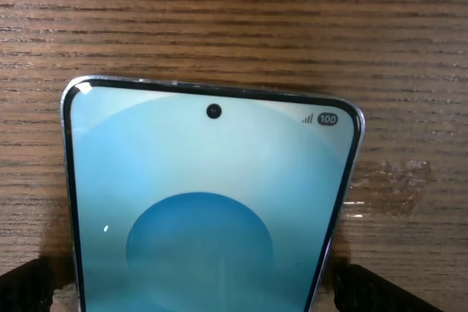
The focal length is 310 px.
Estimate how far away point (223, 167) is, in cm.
7.7
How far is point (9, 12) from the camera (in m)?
0.07
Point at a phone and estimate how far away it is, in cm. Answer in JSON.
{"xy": [209, 164], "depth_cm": 7.6}
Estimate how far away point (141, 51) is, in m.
0.07
